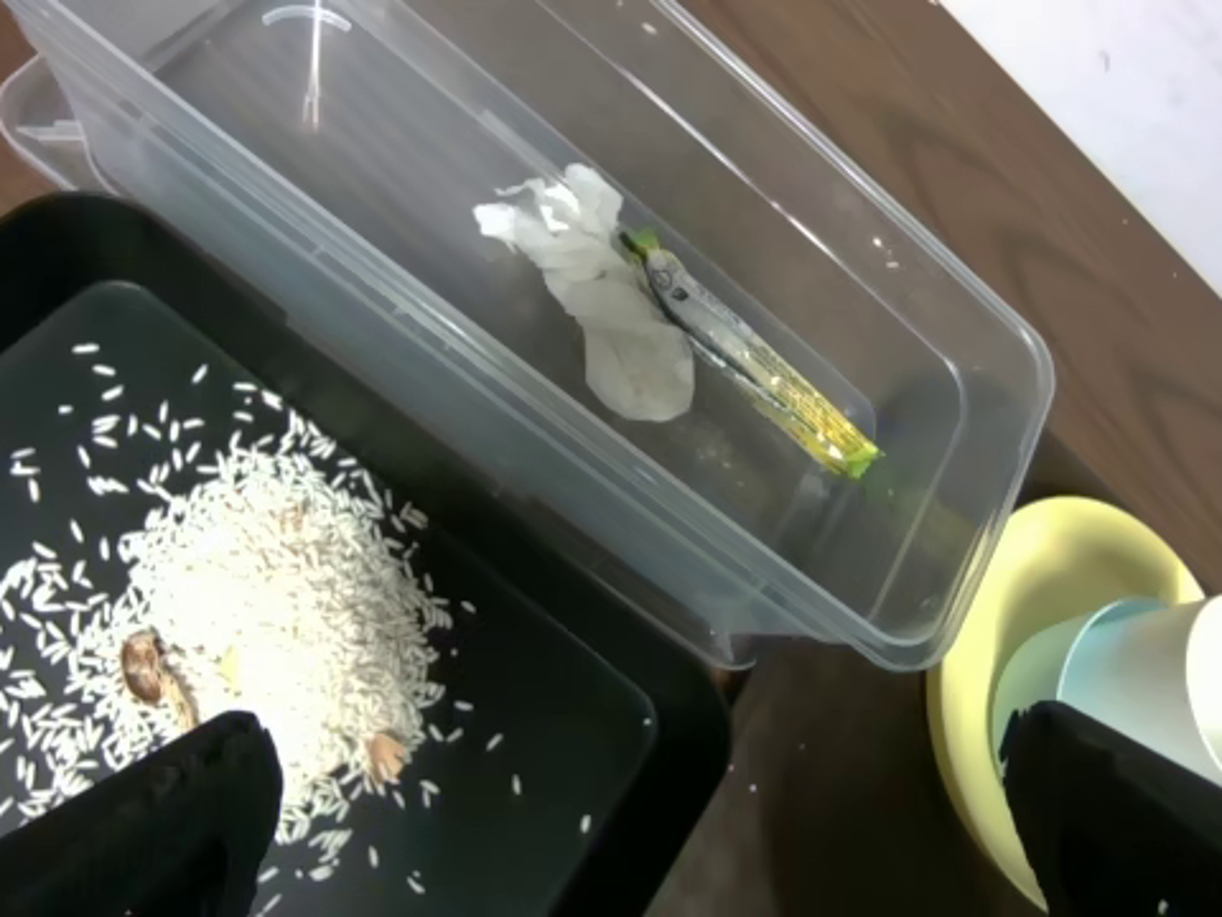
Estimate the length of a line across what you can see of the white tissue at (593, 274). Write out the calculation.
True size ≈ 10.5 cm
Opposite edges: (528, 181), (687, 408)
Size in pixels = √((687 - 528)² + (408 - 181)²) = 277 px
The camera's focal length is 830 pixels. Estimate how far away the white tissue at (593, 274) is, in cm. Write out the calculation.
Depth = focal length · true size / size in pixels = 830 · 10.5 / 277 = 31.5 cm
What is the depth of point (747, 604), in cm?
26.9
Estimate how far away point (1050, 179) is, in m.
0.468
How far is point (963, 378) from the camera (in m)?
0.303
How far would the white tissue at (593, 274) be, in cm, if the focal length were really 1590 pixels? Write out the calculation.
Depth = focal length · true size / size in pixels = 1590 · 10.5 / 277 = 60.3 cm
